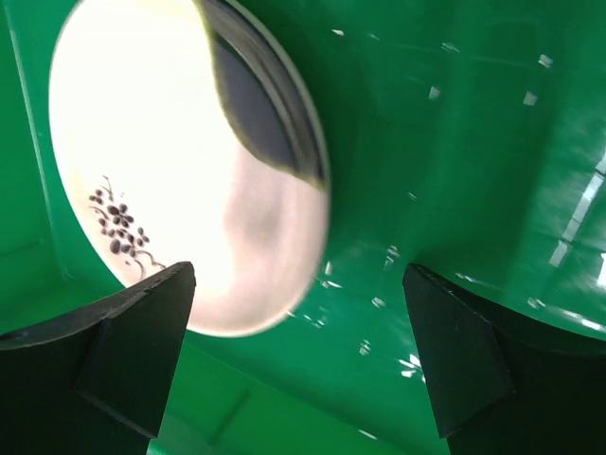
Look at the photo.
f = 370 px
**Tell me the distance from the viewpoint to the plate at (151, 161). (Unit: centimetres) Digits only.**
17.8

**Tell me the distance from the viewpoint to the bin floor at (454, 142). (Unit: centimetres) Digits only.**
12.6

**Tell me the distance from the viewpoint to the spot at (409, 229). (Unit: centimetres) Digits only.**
14.5

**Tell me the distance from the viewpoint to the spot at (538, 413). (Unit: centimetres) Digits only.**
6.6

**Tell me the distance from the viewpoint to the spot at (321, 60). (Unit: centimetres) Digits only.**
13.5

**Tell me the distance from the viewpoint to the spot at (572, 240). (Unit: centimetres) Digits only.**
12.2

